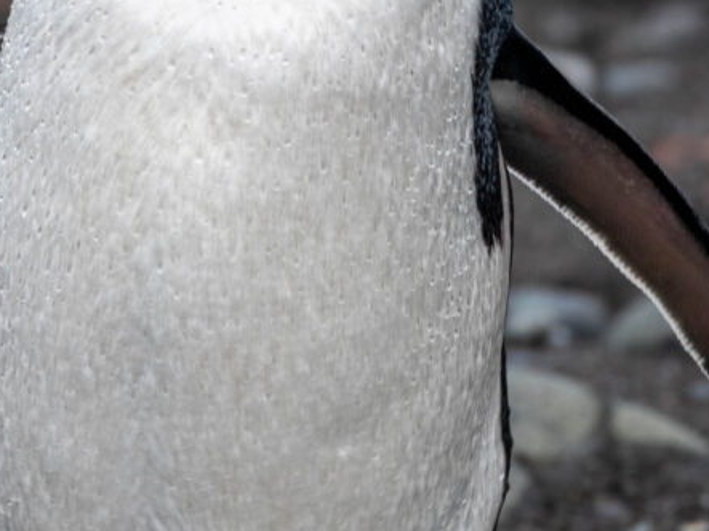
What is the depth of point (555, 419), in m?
8.680
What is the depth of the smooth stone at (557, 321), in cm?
982.0
